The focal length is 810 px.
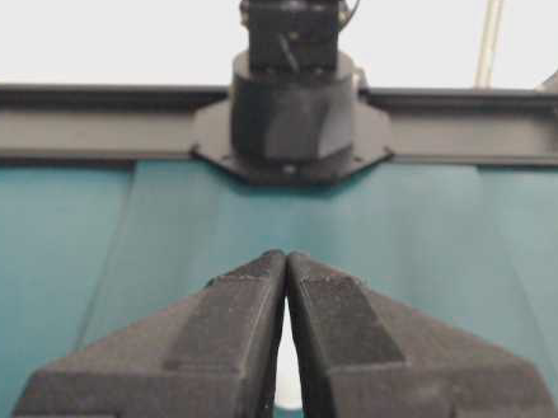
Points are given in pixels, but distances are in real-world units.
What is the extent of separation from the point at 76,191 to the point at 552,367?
46.4 cm

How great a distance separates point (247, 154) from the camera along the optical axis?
2.621ft

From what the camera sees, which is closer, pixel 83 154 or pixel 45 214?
pixel 45 214

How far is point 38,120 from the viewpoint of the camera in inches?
35.86

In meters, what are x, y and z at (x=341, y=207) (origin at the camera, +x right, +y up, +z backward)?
(0.057, 0.001, -0.744)

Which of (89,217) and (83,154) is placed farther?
(83,154)

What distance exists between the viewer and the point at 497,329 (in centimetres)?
58.9

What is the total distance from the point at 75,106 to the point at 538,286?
56.8 cm

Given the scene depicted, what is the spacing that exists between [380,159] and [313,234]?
15.1 cm

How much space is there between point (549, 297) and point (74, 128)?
1.743 feet

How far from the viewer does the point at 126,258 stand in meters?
0.667

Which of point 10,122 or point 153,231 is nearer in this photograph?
point 153,231

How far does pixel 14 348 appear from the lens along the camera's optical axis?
576 mm

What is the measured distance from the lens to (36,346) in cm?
57.8

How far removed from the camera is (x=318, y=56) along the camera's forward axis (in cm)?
72.9

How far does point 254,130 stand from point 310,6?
0.139 meters

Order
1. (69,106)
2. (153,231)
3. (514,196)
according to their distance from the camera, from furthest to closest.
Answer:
(69,106), (514,196), (153,231)

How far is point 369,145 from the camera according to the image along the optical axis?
0.828m

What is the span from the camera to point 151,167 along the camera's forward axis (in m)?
0.814

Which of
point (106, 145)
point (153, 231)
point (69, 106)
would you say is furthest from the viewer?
point (69, 106)

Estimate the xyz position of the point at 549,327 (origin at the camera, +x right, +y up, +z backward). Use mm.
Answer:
(202, -88, -598)

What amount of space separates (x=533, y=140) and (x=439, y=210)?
0.672ft

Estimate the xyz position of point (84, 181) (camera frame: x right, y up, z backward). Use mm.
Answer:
(-191, 27, -801)
